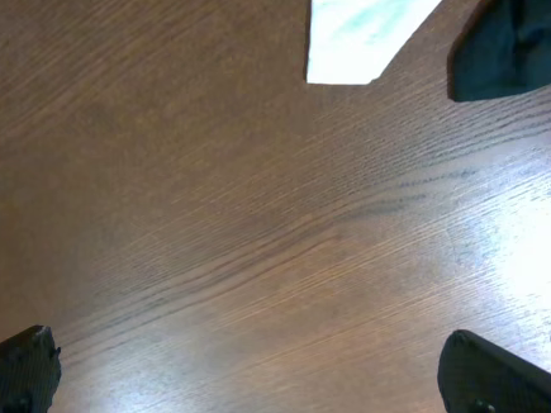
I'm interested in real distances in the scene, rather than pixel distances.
> need distance the spot at pixel column 538, row 194 to the spot at pixel column 502, row 224
2.9 cm
> Along the viewing direction, how far away is the spot at pixel column 498, row 108?
26.1 cm
> Tell me how far into the scene the spot at pixel column 300, row 288 sits, measured from the camera.
31.4 cm
> Checking: how far is the spot at pixel column 300, row 288 from the spot at pixel column 546, row 294?
17.5 cm
> The spot at pixel column 452, row 275 and the spot at pixel column 498, row 108: distance?
11.9 cm
> Tell me how far into the scene the spot at pixel column 502, row 224 sits, measured from the camera.
28.8 cm
> what is distance of the spot at pixel column 538, row 194 to the camera
27.9 cm
